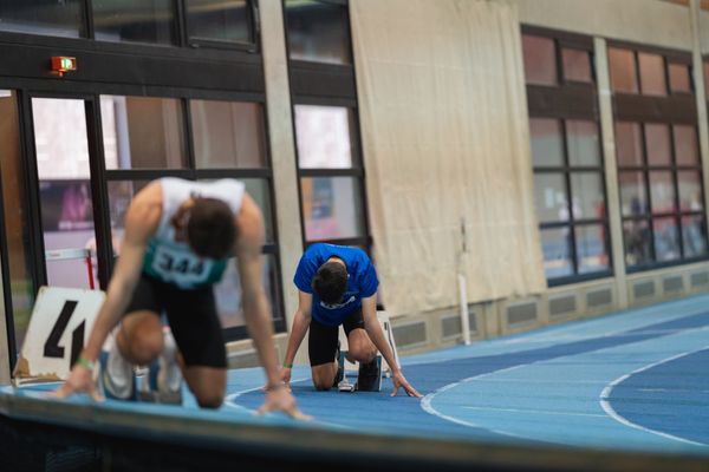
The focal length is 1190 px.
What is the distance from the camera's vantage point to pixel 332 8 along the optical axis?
13.8 metres

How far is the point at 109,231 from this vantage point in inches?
421

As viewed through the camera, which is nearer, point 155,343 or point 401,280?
point 155,343

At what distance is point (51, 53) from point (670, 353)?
6.28m

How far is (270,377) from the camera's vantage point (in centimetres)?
444

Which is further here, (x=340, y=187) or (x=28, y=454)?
(x=340, y=187)

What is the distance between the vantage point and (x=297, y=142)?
13086mm

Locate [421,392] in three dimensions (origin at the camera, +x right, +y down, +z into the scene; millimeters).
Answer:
(491, 1151, 8758)

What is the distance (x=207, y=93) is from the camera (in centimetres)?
1197

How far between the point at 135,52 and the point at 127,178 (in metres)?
1.22

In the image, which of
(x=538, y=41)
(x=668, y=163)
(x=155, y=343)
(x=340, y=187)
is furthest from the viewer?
(x=668, y=163)

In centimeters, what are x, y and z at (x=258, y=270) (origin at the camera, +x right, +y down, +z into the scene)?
(-35, 13, 434)

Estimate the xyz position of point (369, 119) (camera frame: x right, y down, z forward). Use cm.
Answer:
(17, -136, 1393)

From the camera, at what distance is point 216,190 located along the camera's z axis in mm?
4254

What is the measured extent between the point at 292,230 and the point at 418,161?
2460 millimetres

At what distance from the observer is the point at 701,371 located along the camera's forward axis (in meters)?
9.53

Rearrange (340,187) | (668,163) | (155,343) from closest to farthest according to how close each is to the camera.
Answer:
1. (155,343)
2. (340,187)
3. (668,163)

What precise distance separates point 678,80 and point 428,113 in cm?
847

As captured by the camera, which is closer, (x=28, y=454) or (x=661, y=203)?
(x=28, y=454)

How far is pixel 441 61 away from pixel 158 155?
497cm

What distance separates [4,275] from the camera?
9836mm

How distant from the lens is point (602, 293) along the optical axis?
18688 mm

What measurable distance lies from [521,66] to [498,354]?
17.5ft
